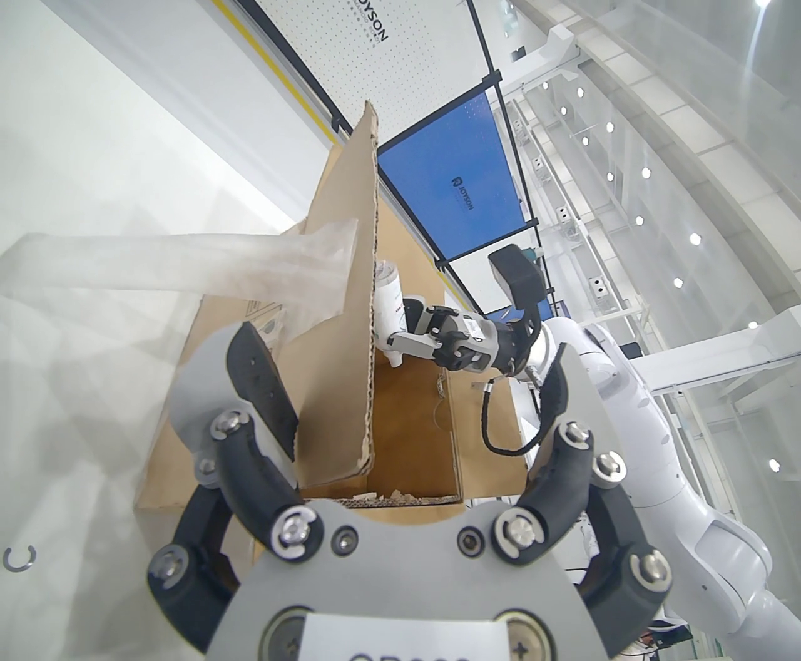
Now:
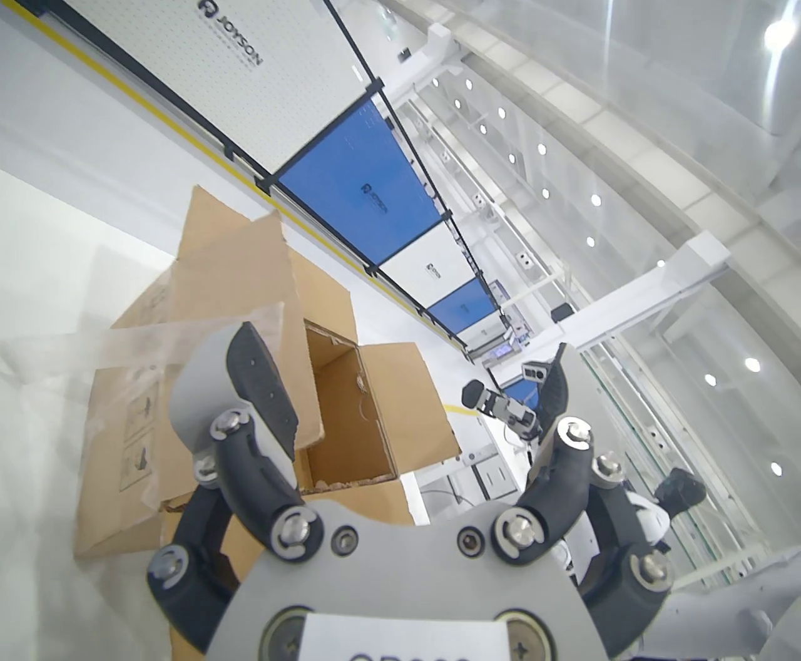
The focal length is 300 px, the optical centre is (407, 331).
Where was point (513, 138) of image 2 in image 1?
[617, 155]
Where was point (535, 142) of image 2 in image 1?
[641, 164]
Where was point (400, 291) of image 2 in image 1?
[464, 292]
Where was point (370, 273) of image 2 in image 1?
[438, 266]
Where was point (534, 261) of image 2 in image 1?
[609, 290]
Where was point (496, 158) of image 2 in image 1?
[593, 173]
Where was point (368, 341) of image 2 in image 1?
hidden
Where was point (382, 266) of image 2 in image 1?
[452, 263]
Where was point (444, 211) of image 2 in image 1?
[530, 219]
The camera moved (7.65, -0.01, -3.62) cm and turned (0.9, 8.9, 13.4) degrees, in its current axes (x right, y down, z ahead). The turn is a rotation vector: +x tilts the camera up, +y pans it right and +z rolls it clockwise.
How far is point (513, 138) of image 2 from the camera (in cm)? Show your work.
In image 1: (617, 155)
Lens distortion: too large to triangulate
Estimated depth ≈ 592.8 cm
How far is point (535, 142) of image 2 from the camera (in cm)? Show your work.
In image 1: (641, 164)
Lens distortion: too large to triangulate
Estimated depth ≈ 560.7 cm
